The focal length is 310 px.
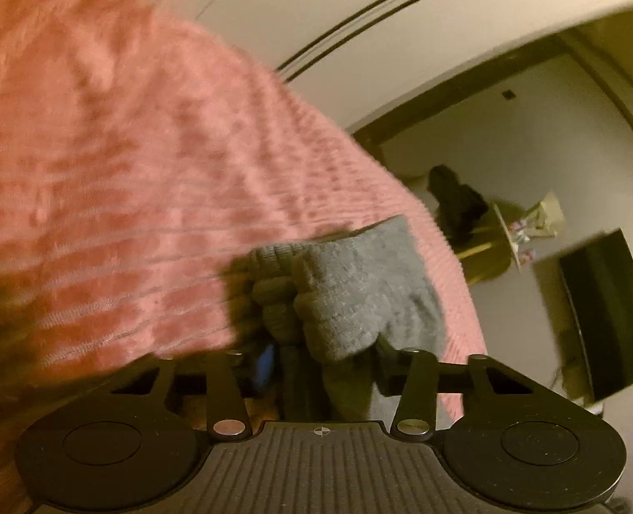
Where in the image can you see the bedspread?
(132, 174)

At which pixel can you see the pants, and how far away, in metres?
(340, 294), 0.130 metres

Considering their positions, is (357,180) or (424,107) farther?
(424,107)

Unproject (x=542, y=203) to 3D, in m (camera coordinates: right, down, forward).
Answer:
(1.313, -0.317, 1.455)

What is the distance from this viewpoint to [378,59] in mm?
985

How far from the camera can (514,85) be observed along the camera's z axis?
1864 millimetres

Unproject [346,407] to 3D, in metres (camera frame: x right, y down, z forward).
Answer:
(0.012, 0.062, 0.118)

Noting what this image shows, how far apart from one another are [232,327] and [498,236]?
1810 millimetres

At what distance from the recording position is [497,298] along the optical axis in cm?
179.9

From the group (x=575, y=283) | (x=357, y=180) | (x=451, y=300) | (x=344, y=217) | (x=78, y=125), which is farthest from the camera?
(x=575, y=283)

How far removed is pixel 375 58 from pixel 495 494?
4.059 feet

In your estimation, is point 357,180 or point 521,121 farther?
point 521,121

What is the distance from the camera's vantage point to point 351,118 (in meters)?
1.267

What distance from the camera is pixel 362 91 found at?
112.7 cm

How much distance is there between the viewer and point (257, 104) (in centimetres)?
22.3

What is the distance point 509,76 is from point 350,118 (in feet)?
5.943

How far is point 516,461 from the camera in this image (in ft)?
0.137

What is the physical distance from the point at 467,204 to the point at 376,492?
2.009 meters

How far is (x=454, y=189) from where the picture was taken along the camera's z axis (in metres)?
1.783
